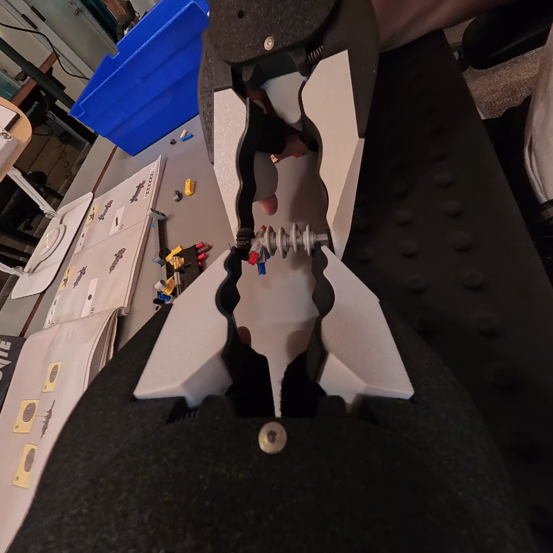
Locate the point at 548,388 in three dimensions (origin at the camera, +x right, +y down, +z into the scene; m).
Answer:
(0.103, 0.043, 0.088)

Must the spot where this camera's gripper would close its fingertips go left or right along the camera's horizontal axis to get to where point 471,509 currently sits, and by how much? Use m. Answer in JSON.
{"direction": "right", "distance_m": 0.035}

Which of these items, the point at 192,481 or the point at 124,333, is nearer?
the point at 192,481

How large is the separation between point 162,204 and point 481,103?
4.231ft

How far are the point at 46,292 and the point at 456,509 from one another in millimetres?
558

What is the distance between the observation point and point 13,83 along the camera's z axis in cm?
302.6

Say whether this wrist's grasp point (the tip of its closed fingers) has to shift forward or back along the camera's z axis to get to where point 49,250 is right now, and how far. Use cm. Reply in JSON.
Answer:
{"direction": "forward", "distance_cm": 29.9}

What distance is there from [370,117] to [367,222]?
0.099m

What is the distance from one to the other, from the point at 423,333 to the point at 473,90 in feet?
4.533

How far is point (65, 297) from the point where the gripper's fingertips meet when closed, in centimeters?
36.5

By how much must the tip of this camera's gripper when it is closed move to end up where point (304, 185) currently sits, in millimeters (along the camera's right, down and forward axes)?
(26, -71, 64)

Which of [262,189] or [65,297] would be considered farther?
[65,297]

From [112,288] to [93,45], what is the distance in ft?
19.897

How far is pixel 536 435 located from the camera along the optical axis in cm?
8.5

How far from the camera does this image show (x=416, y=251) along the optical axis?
5.07 inches

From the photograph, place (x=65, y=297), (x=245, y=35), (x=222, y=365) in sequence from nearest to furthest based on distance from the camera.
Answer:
1. (x=222, y=365)
2. (x=245, y=35)
3. (x=65, y=297)

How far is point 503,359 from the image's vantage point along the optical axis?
0.316 feet

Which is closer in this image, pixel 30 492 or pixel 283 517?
pixel 283 517

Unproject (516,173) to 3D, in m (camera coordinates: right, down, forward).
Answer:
(0.174, -0.075, 0.168)

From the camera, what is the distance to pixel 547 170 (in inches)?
5.34

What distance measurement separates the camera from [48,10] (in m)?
3.420

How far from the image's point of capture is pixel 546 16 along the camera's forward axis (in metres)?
0.190

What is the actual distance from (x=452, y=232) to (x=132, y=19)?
88.6 centimetres

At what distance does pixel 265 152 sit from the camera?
0.560 feet

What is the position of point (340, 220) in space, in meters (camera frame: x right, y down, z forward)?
(0.036, -0.031, 0.129)

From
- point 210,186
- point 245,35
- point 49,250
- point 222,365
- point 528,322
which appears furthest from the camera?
point 49,250

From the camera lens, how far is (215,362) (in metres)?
0.070
